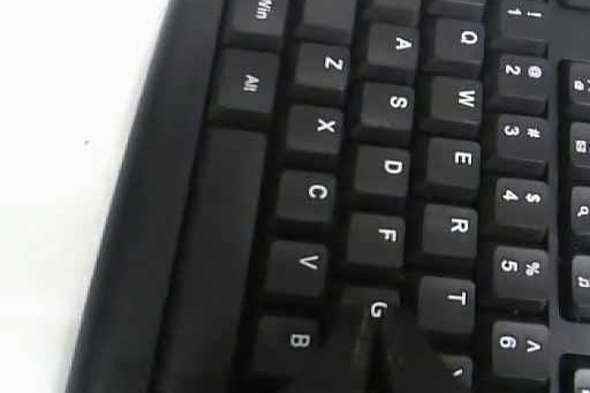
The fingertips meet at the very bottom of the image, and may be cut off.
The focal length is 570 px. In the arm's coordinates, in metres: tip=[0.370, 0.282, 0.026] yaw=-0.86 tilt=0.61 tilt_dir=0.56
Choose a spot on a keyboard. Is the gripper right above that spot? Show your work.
Keyboard: at (370, 137)
Where the gripper would land: (366, 375)
Offset right in the picture ≈ 0.000 m
Offset up in the picture ≈ 0.062 m
Picture right, in the arm's axes = (cos(yaw), sin(yaw)) = (cos(-0.86), sin(-0.86)) = (0.652, -0.758)
Picture up, in the arm's axes = (-sin(yaw), cos(yaw)) = (0.758, 0.652)
Move = offset right * picture right + offset up * picture up = 0.000 * (0.652, -0.758) + 0.062 * (0.758, 0.652) = (0.047, 0.040) m
Target = tip + move = (0.370, 0.282) + (0.047, 0.040) = (0.417, 0.322) m
Distance to move = sqrt(0.047^2 + 0.040^2) = 0.062 m
Lined up (within 0.02 m)? 0.062 >= 0.02, so no
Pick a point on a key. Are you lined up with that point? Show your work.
Key: at (244, 95)
Where the gripper would land: (366, 375)
Offset right in the picture ≈ -0.034 m
Offset up in the picture ≈ 0.071 m
Picture right, in the arm's axes = (cos(yaw), sin(yaw)) = (cos(-0.86), sin(-0.86)) = (0.652, -0.758)
Picture up, in the arm's axes = (-sin(yaw), cos(yaw)) = (0.758, 0.652)
Move = offset right * picture right + offset up * picture up = -0.034 * (0.652, -0.758) + 0.071 * (0.758, 0.652) = (0.032, 0.072) m
Target = tip + move = (0.370, 0.282) + (0.032, 0.072) = (0.402, 0.354) m
Distance to move = sqrt(0.032^2 + 0.072^2) = 0.079 m
Lined up (within 0.02 m)? 0.079 >= 0.02, so no
